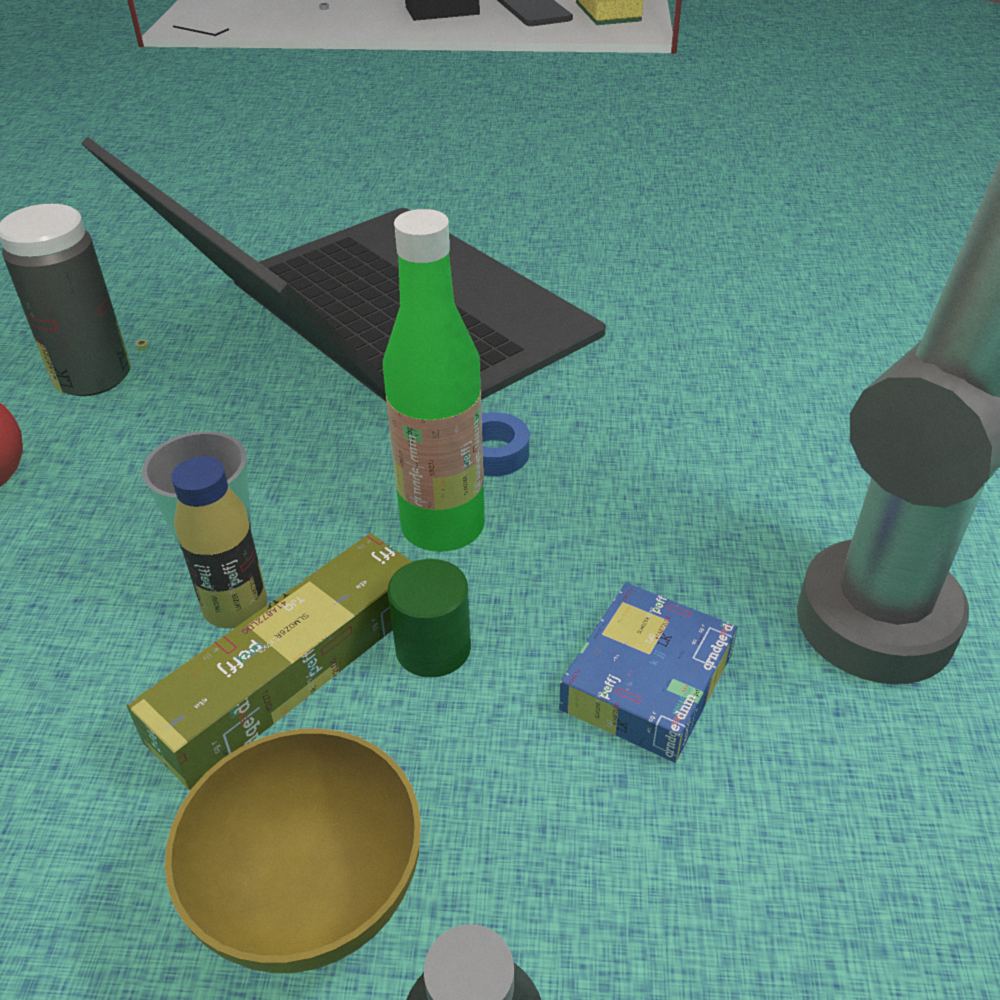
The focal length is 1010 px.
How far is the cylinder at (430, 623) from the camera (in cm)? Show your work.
Actual span ≈ 7.2 cm
Endpoints: (425, 559), (435, 677)
Apparent span = √((435 - 425)² + (677 - 559)²) = 118 px
Distance from the camera = focal length × actual span / apparent span = 1010 × 7.2 / 118 = 61.6 cm
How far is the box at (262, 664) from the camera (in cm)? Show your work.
Actual span ≈ 18.5 cm
Endpoints: (152, 751), (402, 555)
Apparent span = √((402 - 152)² + (751 - 555)²) = 318 px
Distance from the camera = focal length × actual span / apparent span = 1010 × 18.5 / 318 = 58.8 cm
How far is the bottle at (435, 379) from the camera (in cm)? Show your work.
Actual span ≈ 5.7 cm
Endpoints: (385, 382), (479, 378)
Apparent span = √((479 - 385)² + (382 - 378)²) = 94 px
Distance from the camera = focal length × actual span / apparent span = 1010 × 5.7 / 94 = 61.2 cm
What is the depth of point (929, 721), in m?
0.588
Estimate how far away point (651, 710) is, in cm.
56.2
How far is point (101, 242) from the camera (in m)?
1.028
